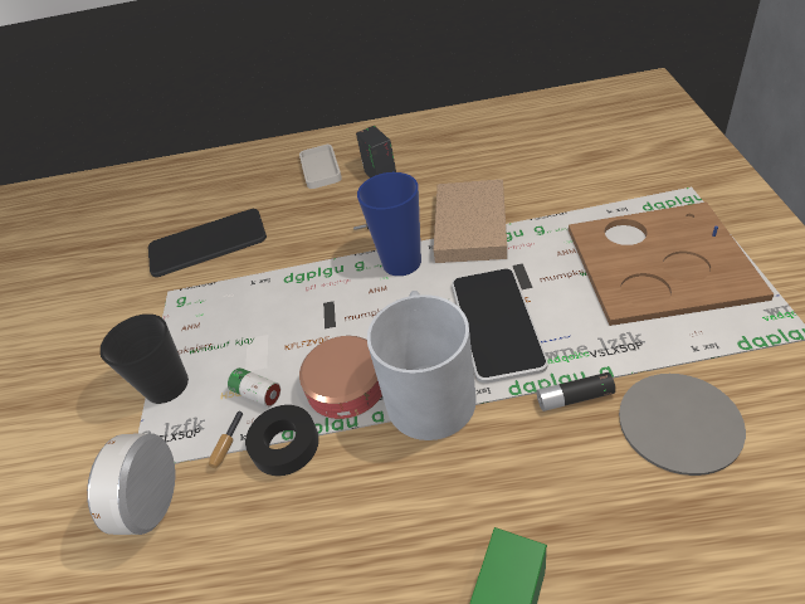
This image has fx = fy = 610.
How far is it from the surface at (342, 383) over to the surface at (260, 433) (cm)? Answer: Approx. 9.1 cm
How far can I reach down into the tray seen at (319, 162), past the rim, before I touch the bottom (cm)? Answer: Approx. 0.8 cm
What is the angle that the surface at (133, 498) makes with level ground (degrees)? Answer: Approx. 90°
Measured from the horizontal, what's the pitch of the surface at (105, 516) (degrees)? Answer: Approx. 66°
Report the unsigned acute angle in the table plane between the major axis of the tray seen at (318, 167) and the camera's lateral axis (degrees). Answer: Approx. 76°
